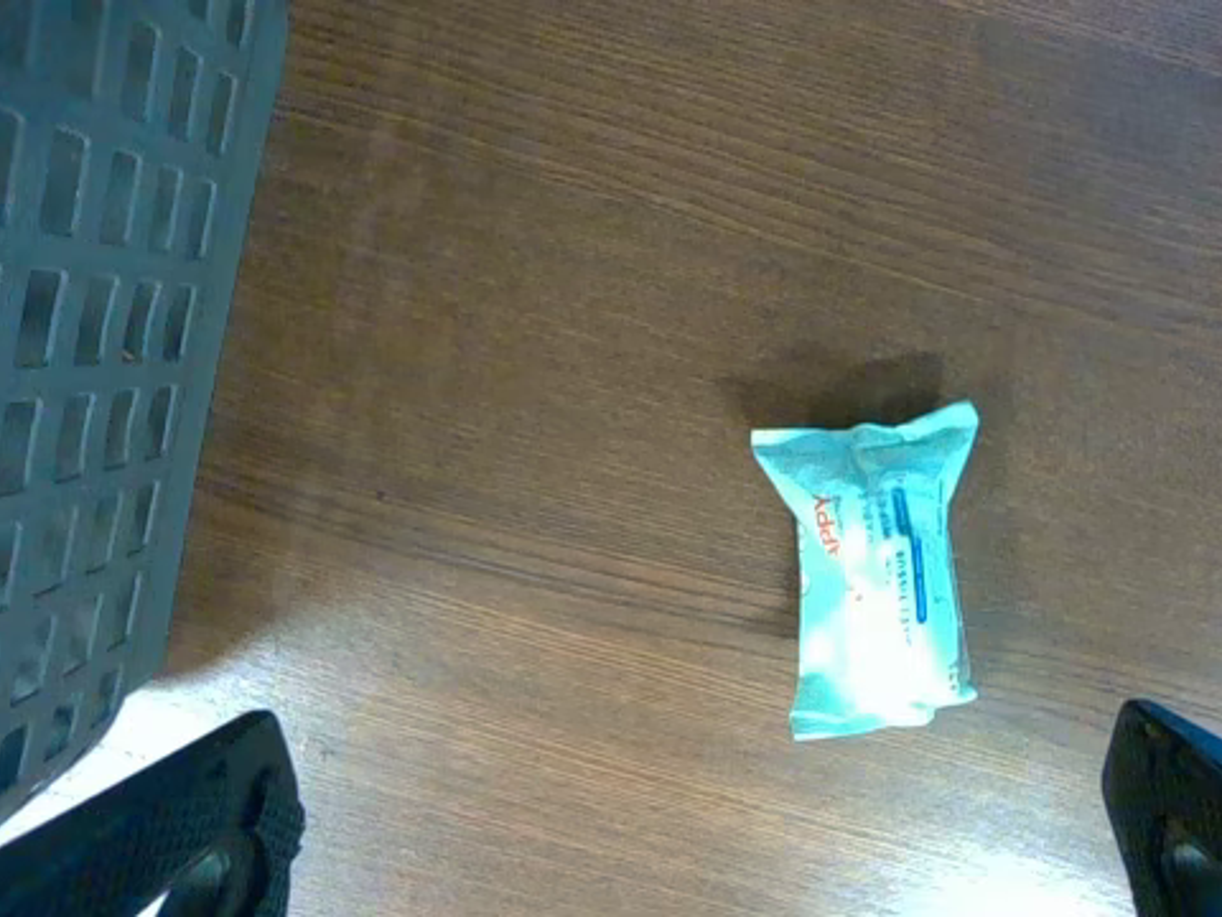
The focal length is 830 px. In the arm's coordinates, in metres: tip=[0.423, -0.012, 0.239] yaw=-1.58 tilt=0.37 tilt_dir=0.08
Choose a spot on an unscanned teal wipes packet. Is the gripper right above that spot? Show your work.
Unscanned teal wipes packet: pixel (864, 480)
Spot straight below the gripper: (723, 489)
Error right in the picture ≈ 0.053 m
Error up in the picture ≈ 0.008 m
Picture right, in the arm's axes = (cos(yaw), sin(yaw)) = (cos(-1.58), sin(-1.58)) = (-0.009, -1.000)
Picture up, in the arm's axes = (-sin(yaw), cos(yaw)) = (1.000, -0.009)
Move = error right · picture right + error up · picture up = 0.053 · (-0.009, -1.000) + 0.008 · (1.000, -0.009) = (0.008, -0.053) m
Target = tip + move = (0.423, -0.012) + (0.008, -0.053) = (0.431, -0.065) m
Distance to move = √(0.008² + (-0.053)²) = 0.054 m
Lined up (within 0.02 m)? 0.054 ≥ 0.02, so no
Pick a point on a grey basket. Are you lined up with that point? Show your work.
Grey basket: pixel (77, 105)
Spot straight below the gripper: (723, 489)
Error right in the picture ≈ -0.174 m
Error up in the picture ≈ 0.116 m
Picture right, in the arm's axes = (cos(yaw), sin(yaw)) = (cos(-1.58), sin(-1.58)) = (-0.009, -1.000)
Picture up, in the arm's axes = (-sin(yaw), cos(yaw)) = (1.000, -0.009)
Move = error right · picture right + error up · picture up = -0.174 · (-0.009, -1.000) + 0.116 · (1.000, -0.009) = (0.118, 0.173) m
Target = tip + move = (0.423, -0.012) + (0.118, 0.173) = (0.541, 0.161) m
Distance to move = √(0.118² + 0.173²) = 0.209 m
Lined up (within 0.02 m)? 0.209 ≥ 0.02, so no
